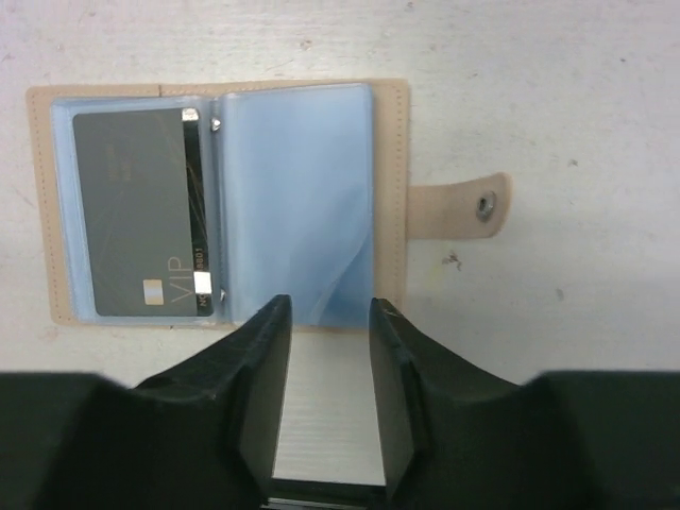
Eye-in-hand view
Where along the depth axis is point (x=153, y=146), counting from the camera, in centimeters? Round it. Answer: ~17cm.
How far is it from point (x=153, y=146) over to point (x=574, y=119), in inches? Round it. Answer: ~7in.
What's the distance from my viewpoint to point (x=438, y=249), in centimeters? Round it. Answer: ~17cm.
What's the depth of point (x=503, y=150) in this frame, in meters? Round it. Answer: ~0.17m.
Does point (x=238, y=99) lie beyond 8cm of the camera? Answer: Yes.
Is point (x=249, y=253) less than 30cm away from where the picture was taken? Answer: Yes.
